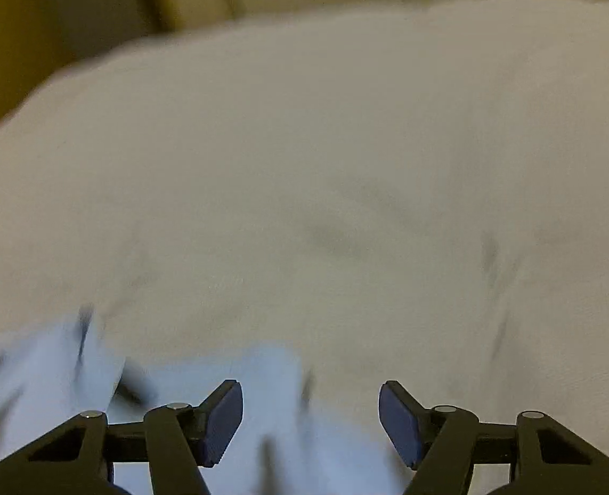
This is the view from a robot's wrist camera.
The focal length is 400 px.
deeper object, point (162, 133) vs point (354, 143)	Point (162, 133)
point (524, 398) distance from lens	0.17 m
range point (162, 133) to point (354, 143)	0.24 m
point (379, 216) distance from lens	0.28 m
camera proximity point (514, 246) vs point (62, 86)	Point (514, 246)
distance camera to point (85, 95)	0.65 m
